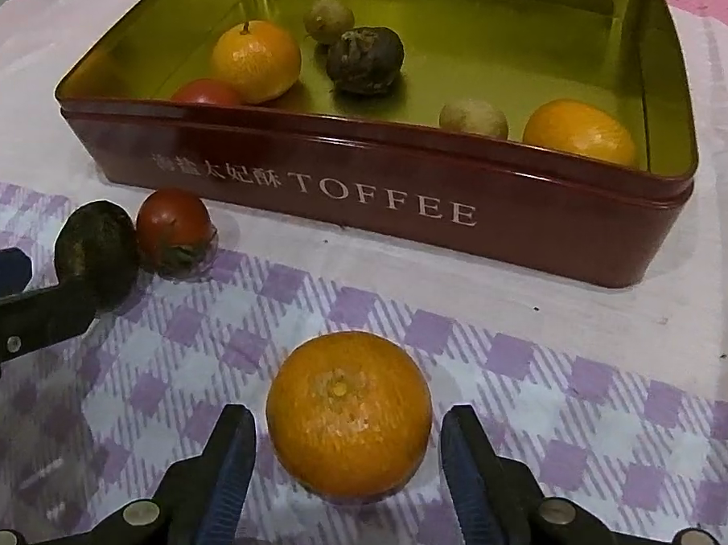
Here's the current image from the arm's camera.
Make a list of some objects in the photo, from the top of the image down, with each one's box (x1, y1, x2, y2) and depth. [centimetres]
- orange fruit: [211, 20, 302, 104]; 19.0 cm
- dark round fruit: [326, 27, 404, 96]; 19.1 cm
- red tomato: [170, 78, 243, 107]; 18.4 cm
- small brown round fruit: [438, 98, 508, 139]; 16.0 cm
- orange fruit: [522, 99, 637, 166]; 13.8 cm
- red tomato: [136, 188, 216, 273]; 15.9 cm
- dark round fruit: [54, 201, 140, 310]; 15.4 cm
- orange fruit: [266, 331, 432, 500]; 11.0 cm

